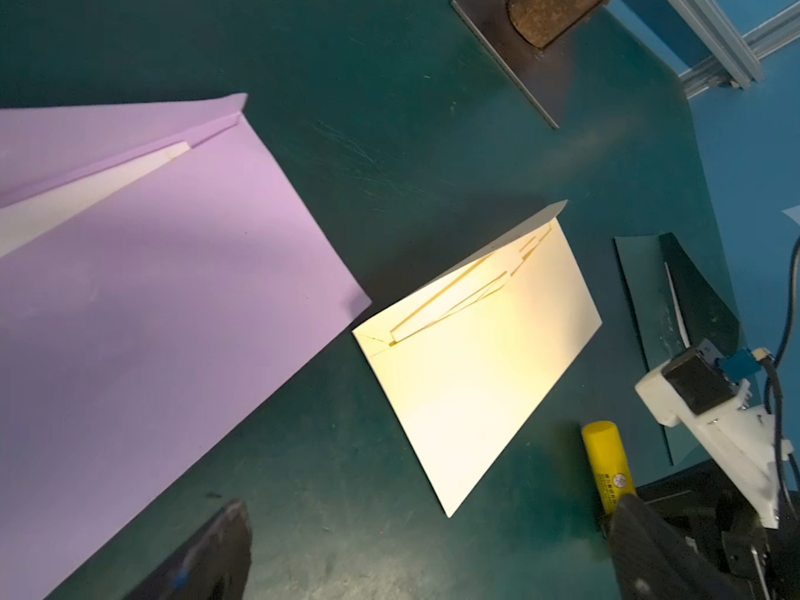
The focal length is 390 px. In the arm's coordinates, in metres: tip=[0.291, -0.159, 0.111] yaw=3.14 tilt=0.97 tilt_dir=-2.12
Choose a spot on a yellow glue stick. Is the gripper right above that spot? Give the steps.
Yellow glue stick: pixel (600, 433)
Going straight down, the gripper lands at: (293, 461)
Error right in the image ~ 0.215 m
Error up in the image ~ 0.004 m
Image right, in the arm's axes = (cos(yaw), sin(yaw)) = (cos(3.14), sin(3.14)) = (-1.000, 0.002)
Image up, in the arm's axes = (-sin(yaw), cos(yaw)) = (-0.002, -1.000)
Move = error right * image right + error up * image up = 0.215 * (-1.000, 0.002) + 0.004 * (-0.002, -1.000) = (-0.215, -0.004) m
New position = tip + move = (0.291, -0.159) + (-0.215, -0.004) = (0.076, -0.163) m
Length of the move = sqrt((-0.215)**2 + (-0.004)**2) = 0.215 m
Lined up (within 0.02 m)? 0.215 >= 0.02, so no
